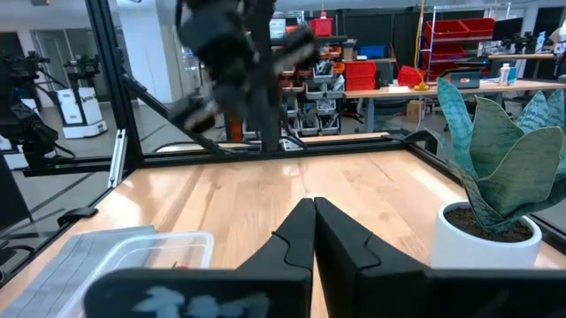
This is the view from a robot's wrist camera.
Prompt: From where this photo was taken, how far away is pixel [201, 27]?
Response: Around 263 millimetres

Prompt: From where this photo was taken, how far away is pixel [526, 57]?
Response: Around 3300 millimetres

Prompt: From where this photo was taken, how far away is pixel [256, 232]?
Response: Around 422 millimetres

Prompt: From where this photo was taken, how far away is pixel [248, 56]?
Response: Around 286 millimetres

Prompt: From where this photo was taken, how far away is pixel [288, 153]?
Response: Around 723 millimetres

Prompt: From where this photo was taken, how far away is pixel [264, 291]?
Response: Around 35 millimetres

